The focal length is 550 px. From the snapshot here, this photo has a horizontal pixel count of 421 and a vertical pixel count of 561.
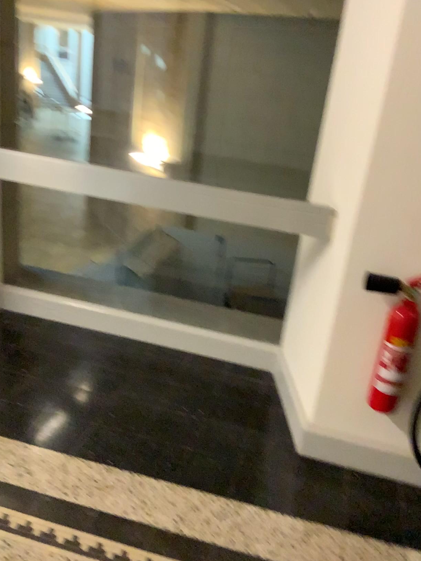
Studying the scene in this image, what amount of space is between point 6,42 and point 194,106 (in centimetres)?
98

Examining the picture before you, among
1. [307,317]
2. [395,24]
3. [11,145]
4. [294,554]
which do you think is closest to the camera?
[395,24]

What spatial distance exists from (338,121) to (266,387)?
125cm

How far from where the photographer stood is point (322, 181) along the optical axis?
2.09m

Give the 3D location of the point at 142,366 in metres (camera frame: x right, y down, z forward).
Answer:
(-0.33, 0.42, 2.64)

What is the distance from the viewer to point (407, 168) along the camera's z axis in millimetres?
1767

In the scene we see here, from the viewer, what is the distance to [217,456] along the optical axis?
2108 mm

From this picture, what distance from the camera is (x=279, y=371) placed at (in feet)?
8.44

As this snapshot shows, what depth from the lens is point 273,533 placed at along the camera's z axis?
5.88 feet

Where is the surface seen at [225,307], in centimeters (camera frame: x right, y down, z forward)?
(8, 15, 301)

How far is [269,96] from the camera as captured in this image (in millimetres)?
2354

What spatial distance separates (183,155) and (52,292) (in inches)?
43.2

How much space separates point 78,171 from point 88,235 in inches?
24.7

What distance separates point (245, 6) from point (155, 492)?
194 cm

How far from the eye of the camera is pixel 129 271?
3.23 m

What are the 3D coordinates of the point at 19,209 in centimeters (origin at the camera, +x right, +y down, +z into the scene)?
(-100, -37, 286)

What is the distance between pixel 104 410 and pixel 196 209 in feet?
3.02

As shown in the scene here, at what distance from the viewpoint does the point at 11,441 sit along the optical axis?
2062 mm

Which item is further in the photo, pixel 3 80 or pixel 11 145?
pixel 11 145

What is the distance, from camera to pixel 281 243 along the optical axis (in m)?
2.65

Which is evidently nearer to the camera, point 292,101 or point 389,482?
point 389,482

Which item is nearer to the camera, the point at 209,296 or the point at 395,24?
the point at 395,24

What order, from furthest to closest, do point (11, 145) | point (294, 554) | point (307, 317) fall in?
point (11, 145)
point (307, 317)
point (294, 554)
